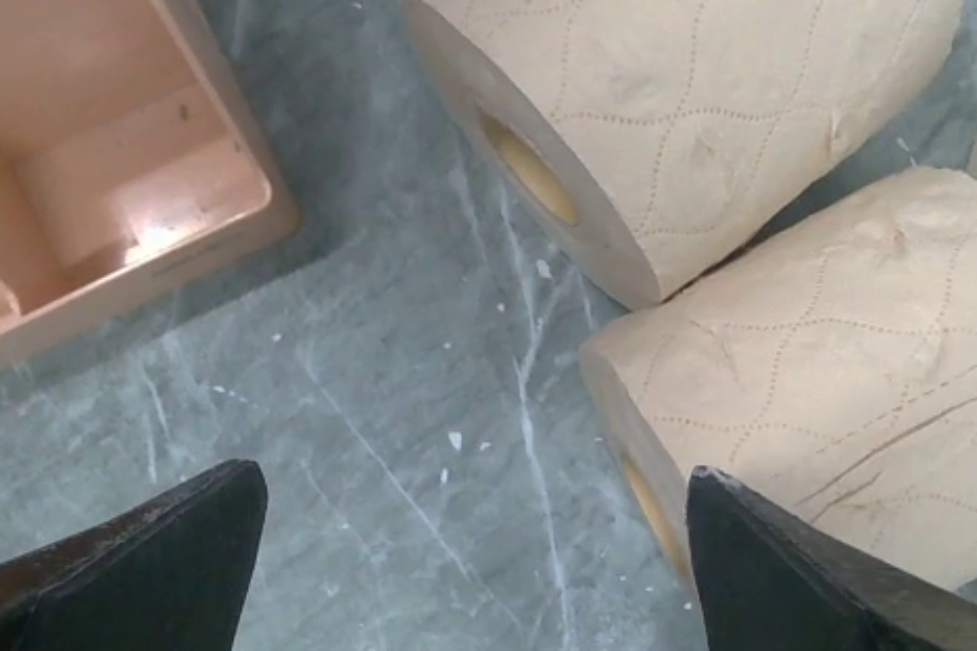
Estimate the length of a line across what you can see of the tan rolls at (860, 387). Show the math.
Physical size ~ 10.2 cm
Edge pixels: (779, 232), (964, 583)
Apparent size = sqrt((964 - 779)**2 + (583 - 232)**2) = 397 px
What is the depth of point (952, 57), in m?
0.294
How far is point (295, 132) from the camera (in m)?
0.284
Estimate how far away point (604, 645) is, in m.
0.293
